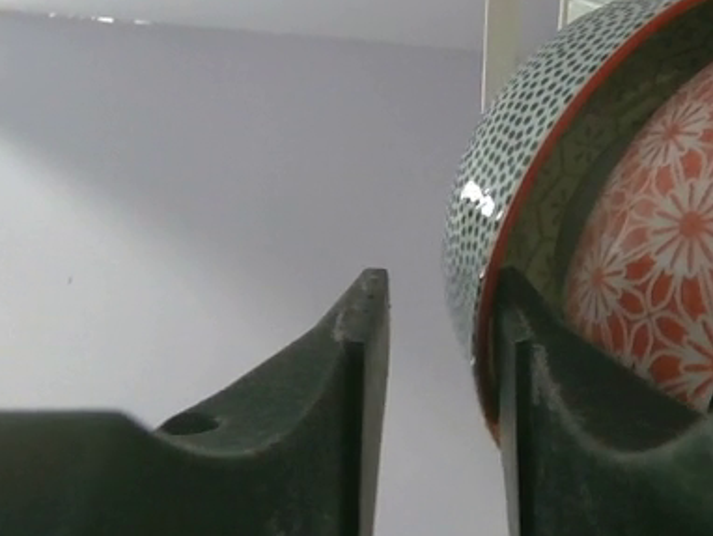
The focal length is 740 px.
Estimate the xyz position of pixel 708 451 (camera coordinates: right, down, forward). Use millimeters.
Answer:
(18, 10, 37)

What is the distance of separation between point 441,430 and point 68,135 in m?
0.518

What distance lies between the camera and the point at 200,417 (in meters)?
0.080

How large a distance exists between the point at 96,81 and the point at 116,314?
0.848 feet

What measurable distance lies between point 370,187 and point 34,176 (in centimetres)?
39.2

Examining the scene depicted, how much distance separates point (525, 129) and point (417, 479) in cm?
59.9

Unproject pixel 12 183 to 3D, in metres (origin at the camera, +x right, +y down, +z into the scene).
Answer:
(-0.382, -0.096, 0.860)

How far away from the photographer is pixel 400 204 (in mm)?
709

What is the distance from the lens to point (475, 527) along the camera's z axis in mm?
662

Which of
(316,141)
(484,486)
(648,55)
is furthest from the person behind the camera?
(316,141)

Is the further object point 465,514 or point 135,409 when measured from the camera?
point 135,409

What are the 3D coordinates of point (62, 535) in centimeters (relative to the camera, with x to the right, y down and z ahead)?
(-1.3, 1.2, 3.5)

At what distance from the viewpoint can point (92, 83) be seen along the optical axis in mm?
833

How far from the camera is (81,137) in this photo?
2.734ft

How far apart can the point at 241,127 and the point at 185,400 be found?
0.921ft

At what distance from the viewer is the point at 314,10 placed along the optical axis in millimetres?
676

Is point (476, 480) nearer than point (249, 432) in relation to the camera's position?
No

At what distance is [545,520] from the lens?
77 mm

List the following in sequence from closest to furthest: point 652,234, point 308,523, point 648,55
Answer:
point 308,523 < point 652,234 < point 648,55

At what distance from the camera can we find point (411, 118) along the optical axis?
0.711 m

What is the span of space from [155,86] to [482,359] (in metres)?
0.743

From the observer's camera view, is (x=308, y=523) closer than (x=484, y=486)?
Yes

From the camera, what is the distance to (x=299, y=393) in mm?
88
